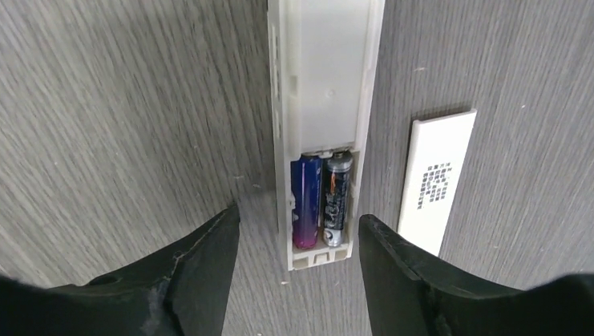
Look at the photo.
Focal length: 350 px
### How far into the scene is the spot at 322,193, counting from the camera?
Approximately 5.1 inches.

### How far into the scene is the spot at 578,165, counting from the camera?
Approximately 7.7 inches.

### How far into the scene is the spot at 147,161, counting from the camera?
Approximately 5.0 inches.

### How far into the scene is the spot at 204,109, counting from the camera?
Approximately 4.8 inches.

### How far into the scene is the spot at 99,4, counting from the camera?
Approximately 3.8 inches.

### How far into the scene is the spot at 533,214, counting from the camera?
Approximately 8.3 inches.

